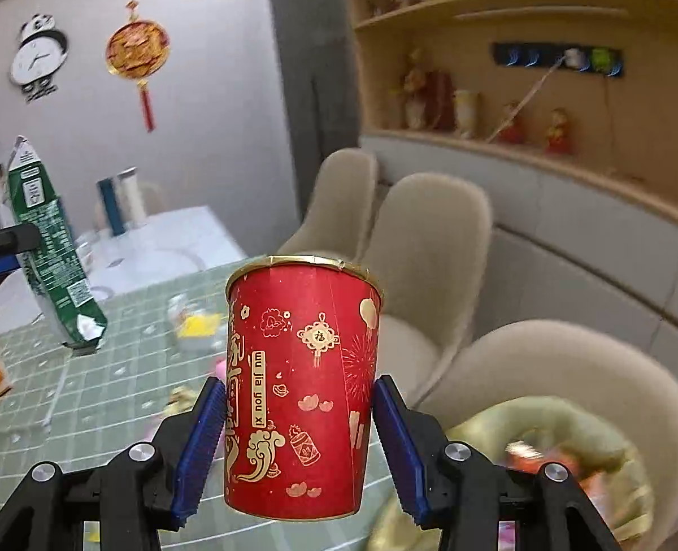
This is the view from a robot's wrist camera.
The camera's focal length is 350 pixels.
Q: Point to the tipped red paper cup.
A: I don't see a tipped red paper cup.
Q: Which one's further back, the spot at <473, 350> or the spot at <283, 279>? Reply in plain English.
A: The spot at <473, 350>, by depth.
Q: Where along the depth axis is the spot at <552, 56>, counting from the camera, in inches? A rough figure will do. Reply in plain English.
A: Roughly 30 inches.
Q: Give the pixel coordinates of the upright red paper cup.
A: <301, 399>
